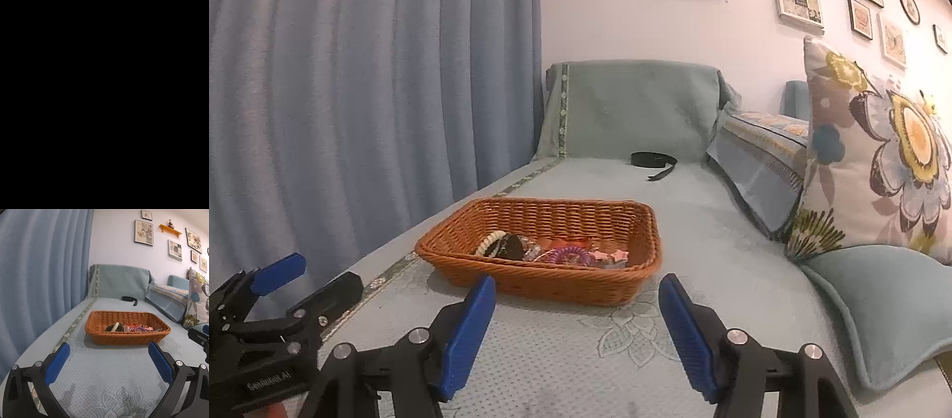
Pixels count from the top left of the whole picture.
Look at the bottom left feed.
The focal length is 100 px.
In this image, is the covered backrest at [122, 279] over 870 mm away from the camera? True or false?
True.
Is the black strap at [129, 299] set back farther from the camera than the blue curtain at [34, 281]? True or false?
True.
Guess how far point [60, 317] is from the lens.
67.6 cm.
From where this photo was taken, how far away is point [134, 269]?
117.1 cm.
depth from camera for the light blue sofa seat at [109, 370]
21.4 cm.
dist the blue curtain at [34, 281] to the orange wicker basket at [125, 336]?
47.9 cm.
